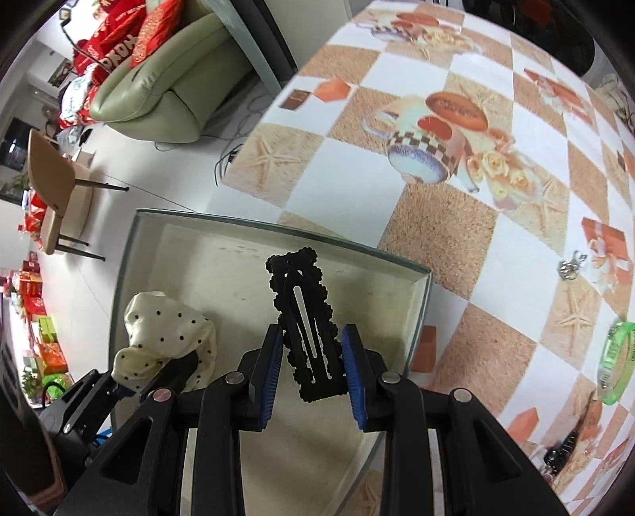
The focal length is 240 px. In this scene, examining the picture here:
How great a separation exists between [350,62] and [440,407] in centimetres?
26.0

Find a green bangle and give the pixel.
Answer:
(615, 365)

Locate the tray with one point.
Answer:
(238,230)

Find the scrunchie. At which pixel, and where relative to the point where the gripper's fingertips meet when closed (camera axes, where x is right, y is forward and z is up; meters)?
[167, 337], offset (-0.088, -0.003, -0.004)

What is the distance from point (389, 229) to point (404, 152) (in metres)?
0.058

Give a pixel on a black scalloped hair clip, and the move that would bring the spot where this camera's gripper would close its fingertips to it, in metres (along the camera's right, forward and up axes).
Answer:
(306, 318), offset (-0.004, -0.006, 0.013)

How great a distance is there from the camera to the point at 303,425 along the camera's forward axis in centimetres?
13.5

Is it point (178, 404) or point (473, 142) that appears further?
point (473, 142)

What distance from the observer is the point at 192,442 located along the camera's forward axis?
147 millimetres

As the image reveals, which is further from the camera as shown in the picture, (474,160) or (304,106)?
(304,106)

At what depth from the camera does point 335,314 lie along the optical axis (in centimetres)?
14.1

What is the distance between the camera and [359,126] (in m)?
0.154

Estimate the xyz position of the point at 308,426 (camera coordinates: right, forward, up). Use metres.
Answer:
(-0.001, 0.134, -0.099)

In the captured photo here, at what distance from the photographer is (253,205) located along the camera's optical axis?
0.167 meters

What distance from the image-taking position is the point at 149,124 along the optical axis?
25.70 inches

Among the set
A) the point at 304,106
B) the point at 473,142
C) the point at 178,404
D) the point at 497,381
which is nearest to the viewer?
the point at 178,404

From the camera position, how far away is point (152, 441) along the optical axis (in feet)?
0.140

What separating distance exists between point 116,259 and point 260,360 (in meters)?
1.434

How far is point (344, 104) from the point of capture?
0.523ft

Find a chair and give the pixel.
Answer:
(56, 187)

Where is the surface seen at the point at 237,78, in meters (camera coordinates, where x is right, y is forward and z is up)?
(-0.306, 0.751, 0.803)

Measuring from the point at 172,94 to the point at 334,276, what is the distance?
2.600 ft
